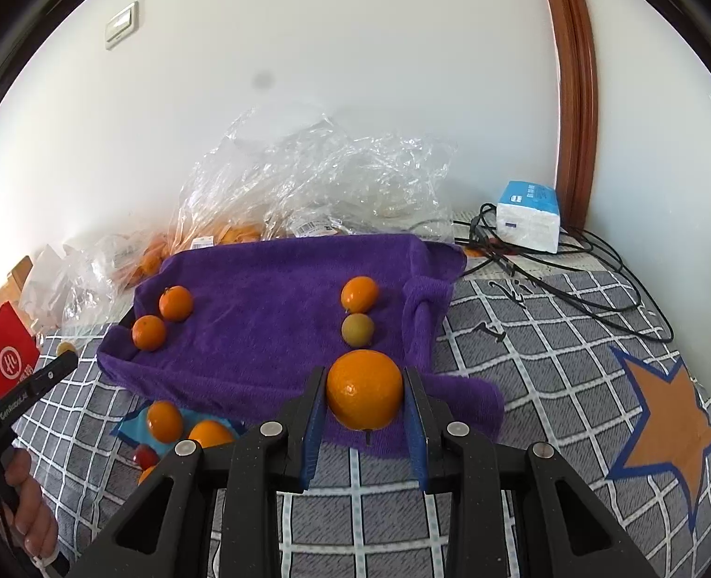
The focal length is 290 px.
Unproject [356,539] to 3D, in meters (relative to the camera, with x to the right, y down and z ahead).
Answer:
(-0.001, 0.139, 0.115)

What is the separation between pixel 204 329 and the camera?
0.870 feet

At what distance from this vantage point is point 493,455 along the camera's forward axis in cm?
5.9

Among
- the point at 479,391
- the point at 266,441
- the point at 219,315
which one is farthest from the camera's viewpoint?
the point at 219,315

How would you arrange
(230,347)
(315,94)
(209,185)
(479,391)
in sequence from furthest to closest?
(209,185)
(315,94)
(230,347)
(479,391)

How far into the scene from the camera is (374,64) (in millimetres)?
338

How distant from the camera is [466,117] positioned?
37.9 cm

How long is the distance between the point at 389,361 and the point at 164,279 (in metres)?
0.347

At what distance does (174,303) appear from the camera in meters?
0.270

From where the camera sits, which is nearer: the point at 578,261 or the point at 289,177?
the point at 578,261

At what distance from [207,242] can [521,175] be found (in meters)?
0.536

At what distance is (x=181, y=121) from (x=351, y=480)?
554mm

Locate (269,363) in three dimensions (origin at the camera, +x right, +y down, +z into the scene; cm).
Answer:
(-7.2, 6.1, 22.5)

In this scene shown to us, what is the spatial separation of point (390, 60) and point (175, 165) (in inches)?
15.85

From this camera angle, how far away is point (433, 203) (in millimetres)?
377

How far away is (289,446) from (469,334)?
0.191 m

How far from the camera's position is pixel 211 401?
17.6 centimetres

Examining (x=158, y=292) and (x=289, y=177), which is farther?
(x=289, y=177)

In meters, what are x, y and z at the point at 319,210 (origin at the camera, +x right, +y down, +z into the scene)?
(-0.046, -0.101, 0.359)

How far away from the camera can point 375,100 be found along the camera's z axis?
0.371 metres

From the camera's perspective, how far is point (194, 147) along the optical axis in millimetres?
396

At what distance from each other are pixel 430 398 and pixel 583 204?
53.4cm

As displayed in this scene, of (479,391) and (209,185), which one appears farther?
(209,185)
